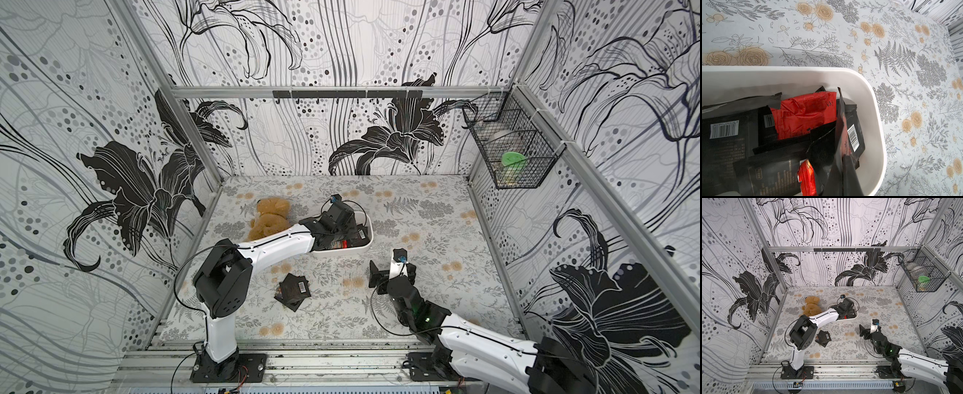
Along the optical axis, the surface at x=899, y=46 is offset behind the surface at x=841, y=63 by 6.6 cm.
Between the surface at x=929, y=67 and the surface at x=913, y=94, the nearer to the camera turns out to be the surface at x=913, y=94.
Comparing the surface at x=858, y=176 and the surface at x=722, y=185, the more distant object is the surface at x=858, y=176.
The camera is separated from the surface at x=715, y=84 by 12.7 cm.
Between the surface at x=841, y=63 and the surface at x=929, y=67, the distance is 29.6 cm.
